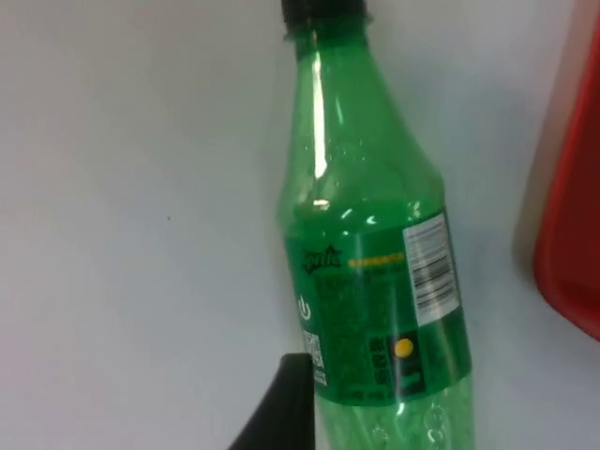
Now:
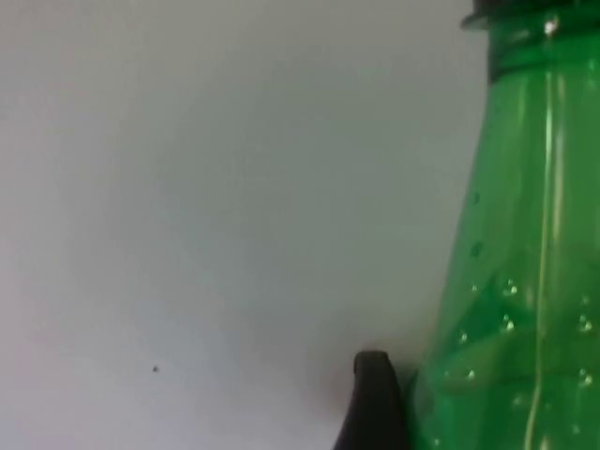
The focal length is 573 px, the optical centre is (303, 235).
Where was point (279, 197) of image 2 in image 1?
[234, 120]
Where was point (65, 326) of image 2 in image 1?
[127, 189]
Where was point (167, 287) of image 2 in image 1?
[179, 167]
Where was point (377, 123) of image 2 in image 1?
[280, 84]
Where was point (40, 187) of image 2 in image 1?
[115, 116]
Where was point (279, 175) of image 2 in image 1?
[234, 110]
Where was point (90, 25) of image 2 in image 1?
[141, 37]
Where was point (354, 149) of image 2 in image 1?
[270, 97]
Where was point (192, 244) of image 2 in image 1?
[192, 145]
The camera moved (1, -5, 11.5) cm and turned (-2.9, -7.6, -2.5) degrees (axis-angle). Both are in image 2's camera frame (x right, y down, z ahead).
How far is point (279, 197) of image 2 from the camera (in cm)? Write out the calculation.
In image 1: (234, 120)
Lens distortion: small
Without the rotation = (234, 120) rotated by (2.9, 7.6, 2.5) degrees = (316, 89)
Disparity in y = 89 - 197 = -108 px
Pixels from centre = 89 - 235 = -146 px
Depth = (focal length · move down - pixels from centre · move ahead) / disparity = (573 · (-5) - (-146) · 11.5) / (-108) = (-2865 - (-1679)) / (-108) = -1186 / (-108) = 11.0 cm
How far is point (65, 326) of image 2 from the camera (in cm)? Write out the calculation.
In image 1: (127, 189)
Lens distortion: small
Without the rotation = (127, 189) rotated by (2.9, 7.6, 2.5) degrees = (209, 156)
Disparity in y = 156 - 326 = -170 px
Pixels from centre = 156 - 235 = -79 px
Depth = (focal length · move down - pixels from centre · move ahead) / disparity = (573 · (-5) - (-79) · 11.5) / (-170) = (-2865 - (-908.5)) / (-170) = -1956.5 / (-170) = 11.5 cm
